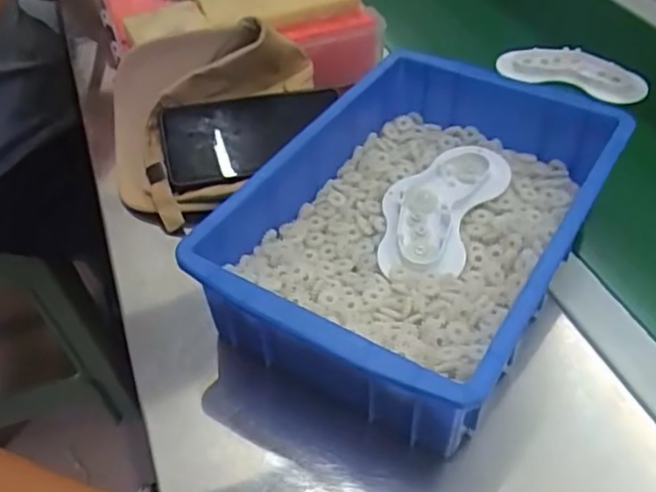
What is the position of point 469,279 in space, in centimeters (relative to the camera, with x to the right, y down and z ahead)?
(9.9, 2.4, 45.2)

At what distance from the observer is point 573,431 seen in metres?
0.41

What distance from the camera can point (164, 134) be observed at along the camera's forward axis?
578 mm

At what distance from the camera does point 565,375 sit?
43.2cm

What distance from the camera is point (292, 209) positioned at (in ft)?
1.64

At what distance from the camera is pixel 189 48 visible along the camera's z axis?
57.2 centimetres

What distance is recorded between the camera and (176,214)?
54.7 centimetres

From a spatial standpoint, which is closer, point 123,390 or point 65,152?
point 65,152

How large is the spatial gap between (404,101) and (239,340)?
0.871 feet

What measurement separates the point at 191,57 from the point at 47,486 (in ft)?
1.22

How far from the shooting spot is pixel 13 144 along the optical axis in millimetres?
908

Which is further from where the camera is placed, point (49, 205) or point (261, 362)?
point (49, 205)

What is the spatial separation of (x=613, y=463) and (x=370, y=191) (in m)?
0.26

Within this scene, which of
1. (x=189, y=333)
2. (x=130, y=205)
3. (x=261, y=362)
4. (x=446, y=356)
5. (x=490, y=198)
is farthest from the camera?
(x=189, y=333)

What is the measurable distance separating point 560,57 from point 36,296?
2.786ft

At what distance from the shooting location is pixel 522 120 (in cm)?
54.4

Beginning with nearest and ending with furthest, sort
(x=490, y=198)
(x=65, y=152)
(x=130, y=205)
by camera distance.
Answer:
(x=490, y=198) → (x=130, y=205) → (x=65, y=152)

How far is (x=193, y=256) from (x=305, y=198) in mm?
133

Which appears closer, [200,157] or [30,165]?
[200,157]

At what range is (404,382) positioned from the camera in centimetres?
33.4

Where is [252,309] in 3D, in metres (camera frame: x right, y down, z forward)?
(-0.044, 0.037, 0.375)

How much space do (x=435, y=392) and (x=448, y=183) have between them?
0.23m

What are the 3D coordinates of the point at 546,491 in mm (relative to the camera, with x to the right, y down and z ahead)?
(137, 154, 405)
